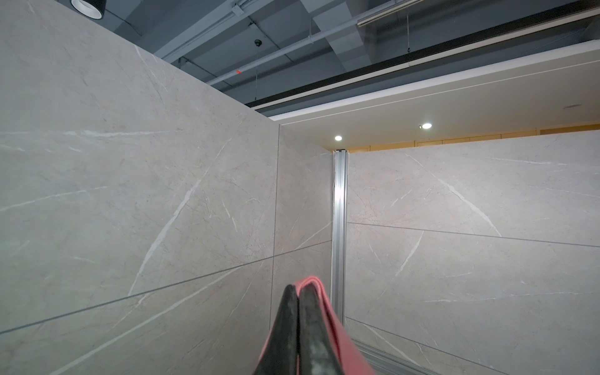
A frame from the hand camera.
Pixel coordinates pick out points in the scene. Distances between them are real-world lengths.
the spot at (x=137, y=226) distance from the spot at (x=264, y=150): 9 in
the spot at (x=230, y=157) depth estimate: 13 in
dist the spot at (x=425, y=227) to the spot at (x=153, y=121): 23 in
